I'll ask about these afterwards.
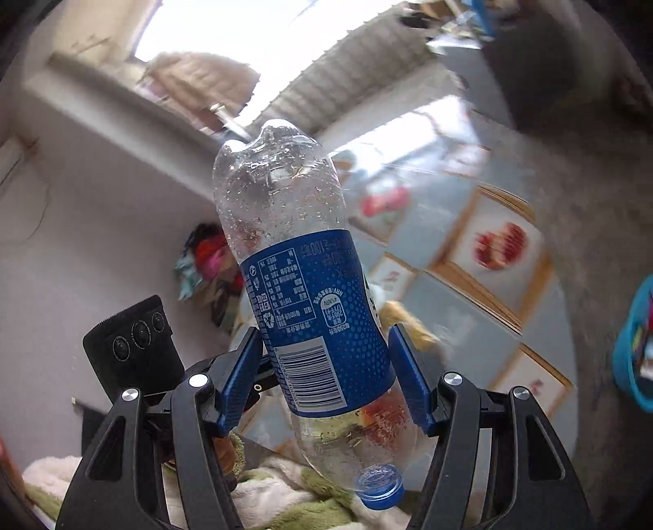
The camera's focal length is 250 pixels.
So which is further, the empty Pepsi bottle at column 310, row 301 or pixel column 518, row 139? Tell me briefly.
It would be pixel column 518, row 139.
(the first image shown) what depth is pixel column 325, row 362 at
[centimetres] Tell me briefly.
I'd estimate 10.1 cm.
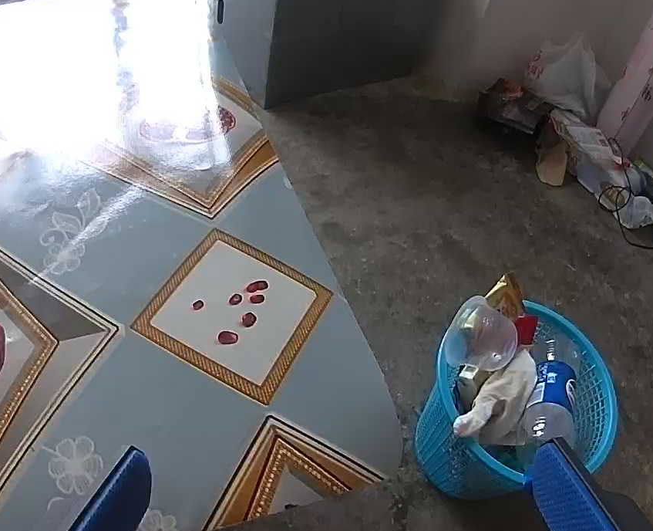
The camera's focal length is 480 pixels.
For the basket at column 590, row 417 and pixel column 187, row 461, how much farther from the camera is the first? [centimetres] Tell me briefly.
By about 37.4 cm.
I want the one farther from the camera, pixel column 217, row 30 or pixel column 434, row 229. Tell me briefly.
I'd go with pixel column 434, row 229.
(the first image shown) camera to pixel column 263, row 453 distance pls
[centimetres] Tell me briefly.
That's 31.9 cm.
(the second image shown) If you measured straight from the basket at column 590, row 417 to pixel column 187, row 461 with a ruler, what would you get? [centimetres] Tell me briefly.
~55.9 cm
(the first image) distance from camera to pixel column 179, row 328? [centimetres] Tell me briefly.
Its depth is about 147.1 cm.
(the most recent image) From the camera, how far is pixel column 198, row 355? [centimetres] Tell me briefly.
It's roughly 18.8 cm from the lens.
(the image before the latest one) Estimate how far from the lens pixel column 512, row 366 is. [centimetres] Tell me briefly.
Estimated at 16.1 cm.
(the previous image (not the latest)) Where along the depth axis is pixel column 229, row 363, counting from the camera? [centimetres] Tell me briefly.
About 9.0 cm.
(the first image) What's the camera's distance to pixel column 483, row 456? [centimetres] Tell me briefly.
About 13.7 cm from the camera.
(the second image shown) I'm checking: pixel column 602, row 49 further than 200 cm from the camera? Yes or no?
No
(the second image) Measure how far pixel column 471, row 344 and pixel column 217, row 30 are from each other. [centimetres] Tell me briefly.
Just about 43.5 cm.
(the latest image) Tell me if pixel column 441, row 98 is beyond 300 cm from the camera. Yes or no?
No
